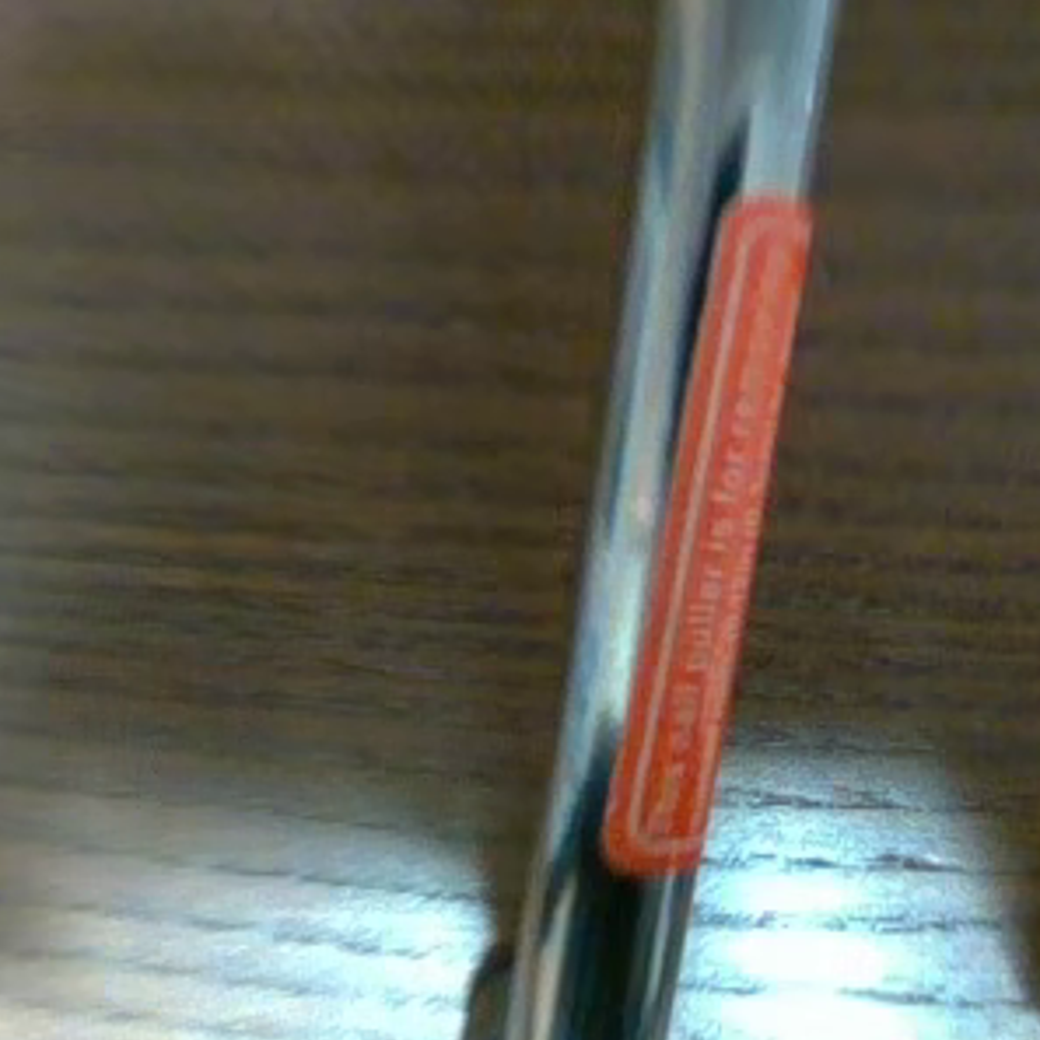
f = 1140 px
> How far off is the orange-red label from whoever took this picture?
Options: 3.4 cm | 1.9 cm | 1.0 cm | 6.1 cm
6.1 cm
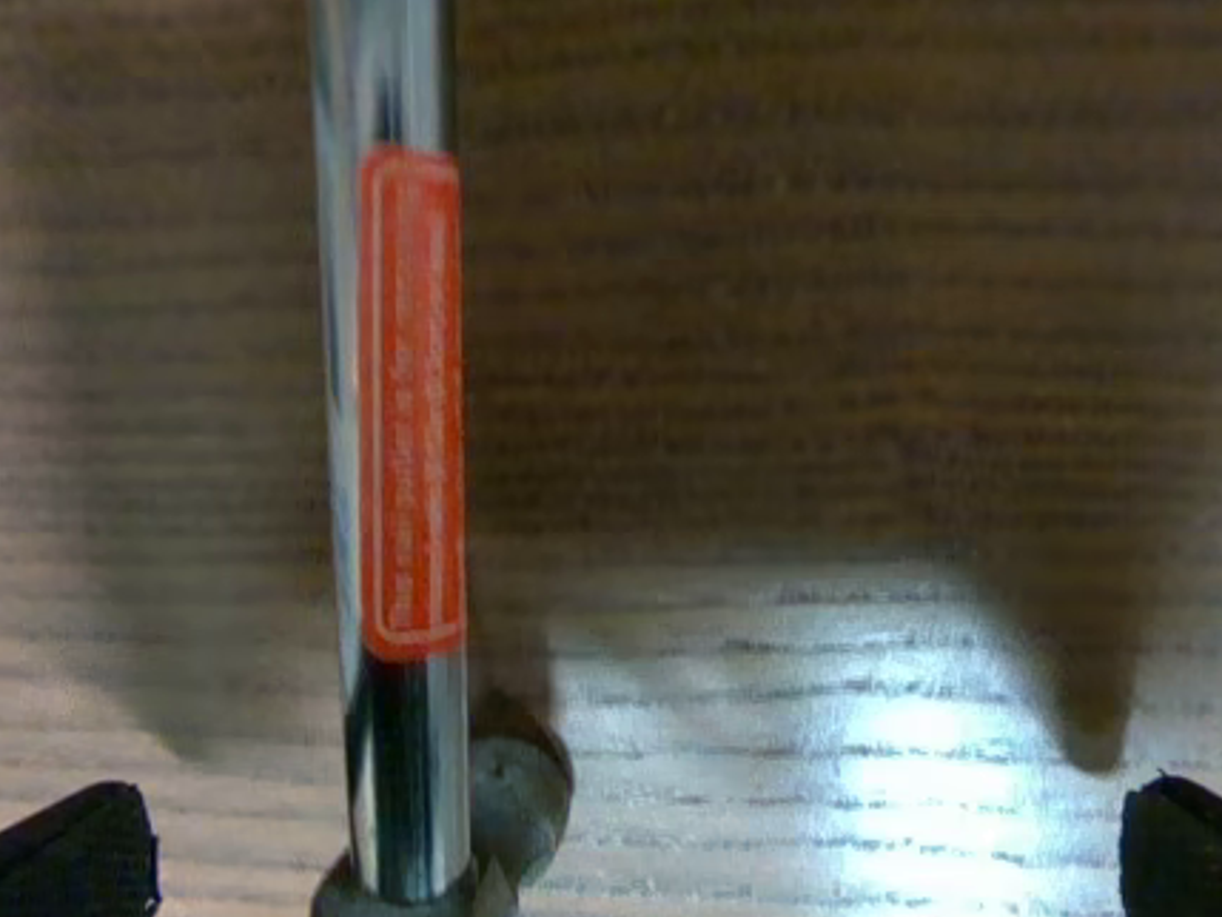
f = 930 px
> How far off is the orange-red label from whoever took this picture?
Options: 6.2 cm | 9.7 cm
6.2 cm
